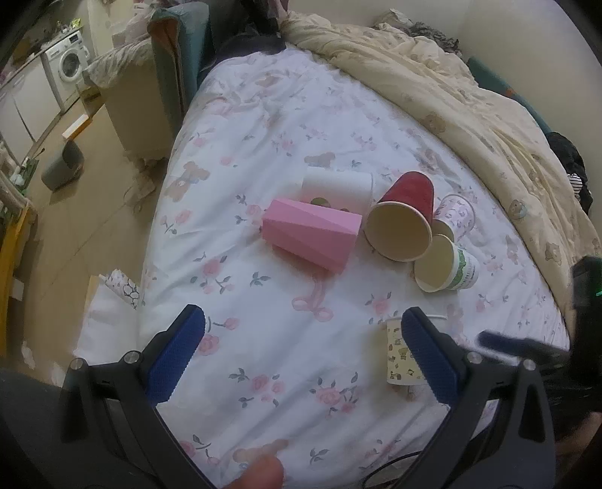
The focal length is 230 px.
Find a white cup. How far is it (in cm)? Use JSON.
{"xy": [338, 186], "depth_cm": 25.6}
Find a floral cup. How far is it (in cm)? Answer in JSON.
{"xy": [456, 214], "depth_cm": 27.6}
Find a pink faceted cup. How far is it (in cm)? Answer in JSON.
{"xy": [310, 233], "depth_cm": 22.7}
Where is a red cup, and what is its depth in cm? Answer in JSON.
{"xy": [405, 222], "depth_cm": 24.2}
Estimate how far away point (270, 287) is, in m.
0.24
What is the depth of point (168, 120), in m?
0.42
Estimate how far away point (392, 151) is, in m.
0.41
